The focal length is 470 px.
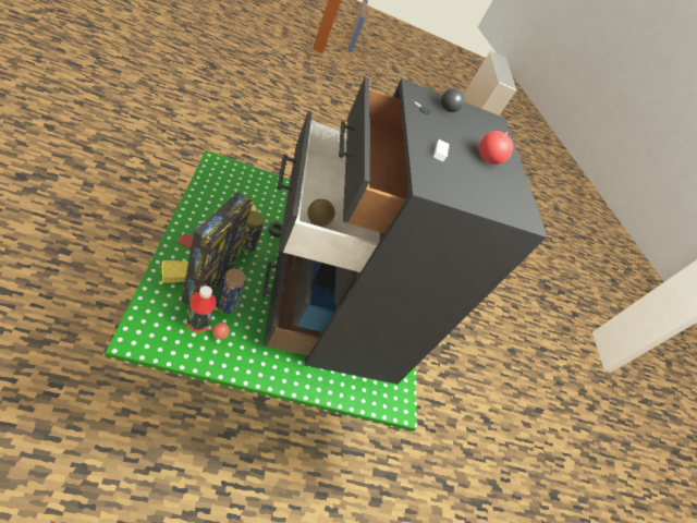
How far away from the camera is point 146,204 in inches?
92.34

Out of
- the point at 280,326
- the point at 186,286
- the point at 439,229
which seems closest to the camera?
the point at 439,229

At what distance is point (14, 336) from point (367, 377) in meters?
1.34

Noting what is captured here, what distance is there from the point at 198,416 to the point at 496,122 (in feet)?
4.84

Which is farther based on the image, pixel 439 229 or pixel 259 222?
pixel 259 222

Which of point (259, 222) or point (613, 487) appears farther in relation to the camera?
point (613, 487)

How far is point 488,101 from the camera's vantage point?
2.60 meters

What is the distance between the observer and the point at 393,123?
1234mm

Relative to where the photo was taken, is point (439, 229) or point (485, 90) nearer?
point (439, 229)

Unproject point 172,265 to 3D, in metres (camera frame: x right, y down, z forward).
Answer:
(-0.523, 0.011, 1.396)

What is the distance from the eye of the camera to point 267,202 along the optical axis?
175.8cm

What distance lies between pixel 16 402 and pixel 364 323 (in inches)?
50.93

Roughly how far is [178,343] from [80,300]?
0.89m

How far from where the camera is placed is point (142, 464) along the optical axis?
1.64 metres

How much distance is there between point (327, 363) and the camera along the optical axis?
4.514 ft

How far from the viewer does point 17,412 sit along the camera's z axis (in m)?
1.60

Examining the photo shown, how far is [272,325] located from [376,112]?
2.052ft

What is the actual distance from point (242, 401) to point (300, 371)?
2.138 ft

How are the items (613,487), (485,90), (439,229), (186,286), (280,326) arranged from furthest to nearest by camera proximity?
(485,90) → (613,487) → (280,326) → (186,286) → (439,229)

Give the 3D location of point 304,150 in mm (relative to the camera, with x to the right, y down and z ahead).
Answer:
(-104, -261, 1110)

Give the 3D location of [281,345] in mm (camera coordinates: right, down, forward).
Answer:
(-194, 244, 1359)

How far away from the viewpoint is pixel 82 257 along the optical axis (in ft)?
6.70

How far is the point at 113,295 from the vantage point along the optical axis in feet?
6.51
